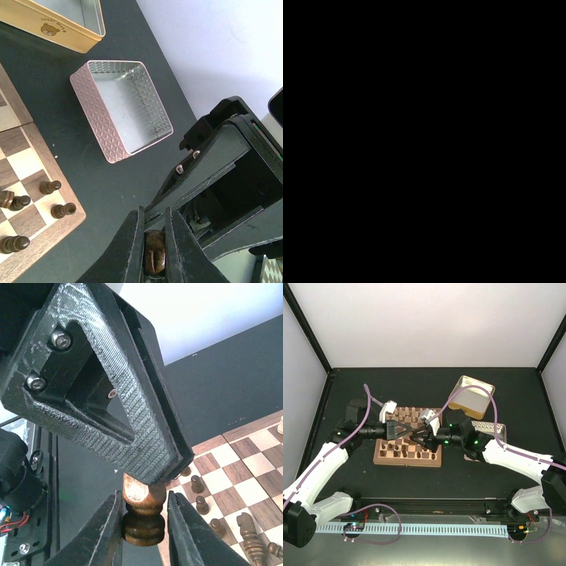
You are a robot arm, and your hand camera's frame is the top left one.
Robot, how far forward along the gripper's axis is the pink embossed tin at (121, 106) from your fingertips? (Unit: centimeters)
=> 39 cm
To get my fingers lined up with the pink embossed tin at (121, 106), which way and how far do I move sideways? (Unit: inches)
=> Left: 3 in
